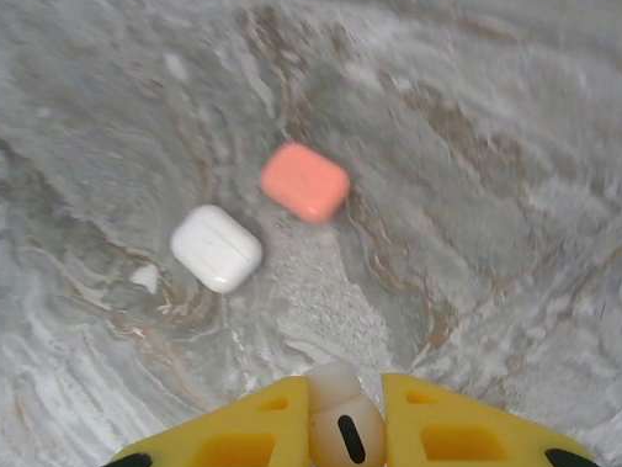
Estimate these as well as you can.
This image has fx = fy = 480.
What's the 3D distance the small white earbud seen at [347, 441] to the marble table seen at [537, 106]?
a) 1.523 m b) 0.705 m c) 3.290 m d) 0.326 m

d) 0.326 m

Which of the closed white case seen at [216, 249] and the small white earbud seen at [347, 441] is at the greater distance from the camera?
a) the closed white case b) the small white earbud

a) the closed white case

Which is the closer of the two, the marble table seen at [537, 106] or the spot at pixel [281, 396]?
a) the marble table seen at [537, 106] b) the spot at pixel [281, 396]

b) the spot at pixel [281, 396]

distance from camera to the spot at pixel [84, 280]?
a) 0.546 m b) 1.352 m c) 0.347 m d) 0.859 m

c) 0.347 m

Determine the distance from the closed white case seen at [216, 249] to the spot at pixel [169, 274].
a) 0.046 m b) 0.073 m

a) 0.046 m

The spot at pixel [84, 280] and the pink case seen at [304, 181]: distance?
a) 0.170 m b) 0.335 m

a) 0.170 m

